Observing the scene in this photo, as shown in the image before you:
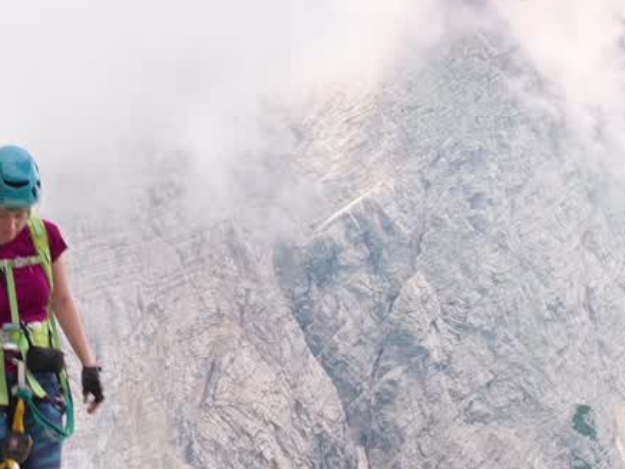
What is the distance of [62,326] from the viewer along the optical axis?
9.02m

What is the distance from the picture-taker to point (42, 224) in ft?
27.6

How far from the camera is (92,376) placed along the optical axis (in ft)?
29.3

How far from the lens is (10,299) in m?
8.19

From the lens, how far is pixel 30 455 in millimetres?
8709

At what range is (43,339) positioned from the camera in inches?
337

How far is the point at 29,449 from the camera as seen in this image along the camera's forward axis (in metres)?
8.53
